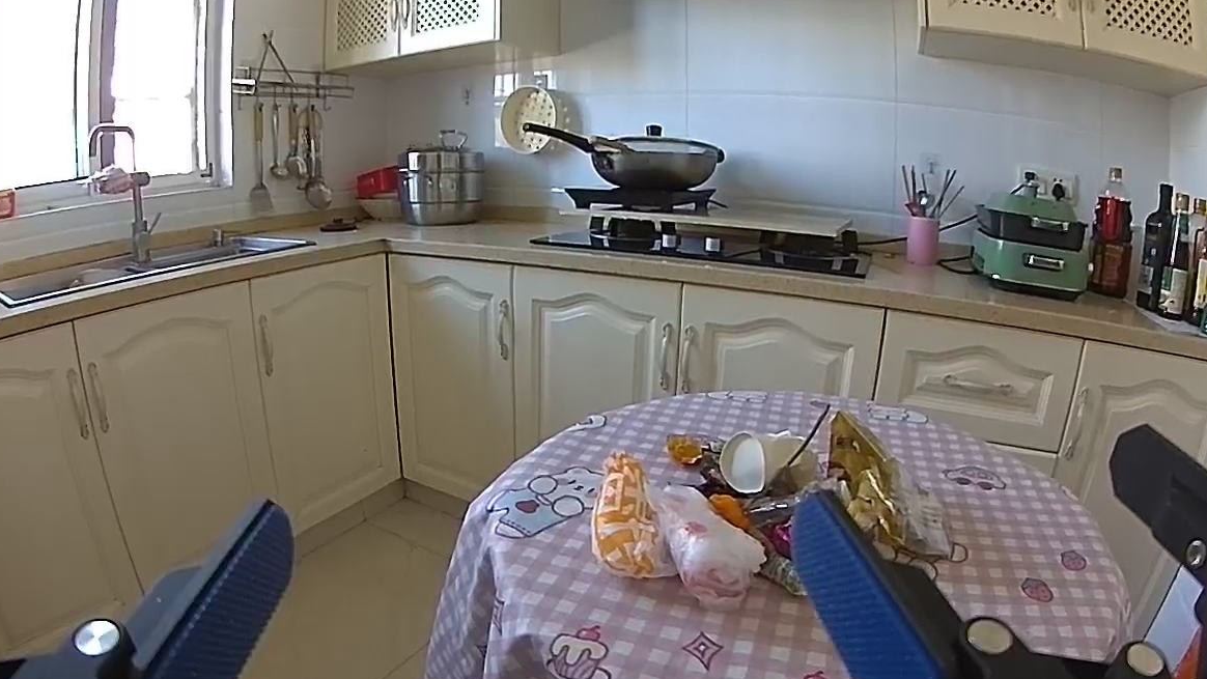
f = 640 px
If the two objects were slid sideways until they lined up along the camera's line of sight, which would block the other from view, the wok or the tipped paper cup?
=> the tipped paper cup
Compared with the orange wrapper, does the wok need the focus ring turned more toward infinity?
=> yes
